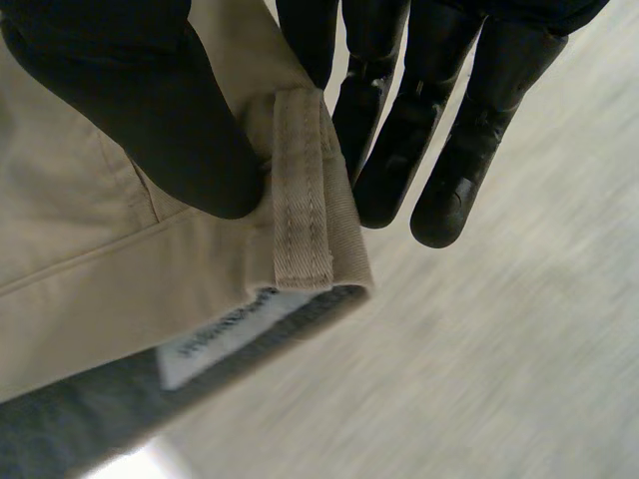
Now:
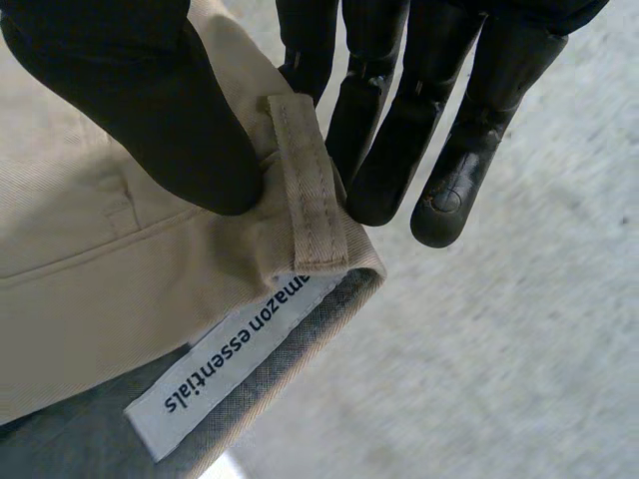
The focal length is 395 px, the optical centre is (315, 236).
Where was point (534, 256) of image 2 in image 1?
[538, 344]
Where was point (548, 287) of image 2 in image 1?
[558, 373]
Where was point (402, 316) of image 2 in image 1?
[423, 420]
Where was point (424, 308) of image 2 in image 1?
[443, 409]
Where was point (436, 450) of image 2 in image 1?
out of view
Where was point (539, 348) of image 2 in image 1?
[562, 438]
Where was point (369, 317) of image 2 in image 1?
[391, 425]
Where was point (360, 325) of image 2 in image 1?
[383, 435]
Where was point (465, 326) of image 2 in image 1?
[486, 423]
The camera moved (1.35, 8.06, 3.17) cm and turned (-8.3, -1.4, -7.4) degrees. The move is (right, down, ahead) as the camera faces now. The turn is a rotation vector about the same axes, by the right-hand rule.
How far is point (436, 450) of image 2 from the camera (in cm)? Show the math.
Same point in image 1: out of view, so can't triangulate
Estimated depth: about 48.8 cm
